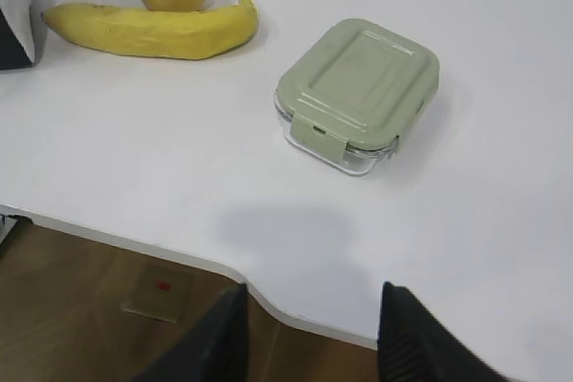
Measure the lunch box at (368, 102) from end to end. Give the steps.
Physical size ≈ 10.8 cm
Endpoints: (302, 56), (408, 130)
Size in the image = √((408 − 302)² + (130 − 56)²) = 129 px
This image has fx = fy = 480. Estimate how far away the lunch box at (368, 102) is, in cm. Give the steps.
Depth = focal length × physical size ÷ size in the image = 480 × 10.8 ÷ 129 = 40.2 cm
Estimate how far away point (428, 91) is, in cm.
40.5
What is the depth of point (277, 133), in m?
0.428
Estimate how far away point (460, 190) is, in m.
0.422
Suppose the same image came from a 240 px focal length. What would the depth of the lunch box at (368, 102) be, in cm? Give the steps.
Depth = focal length × physical size ÷ size in the image = 240 × 10.8 ÷ 129 = 20.1 cm
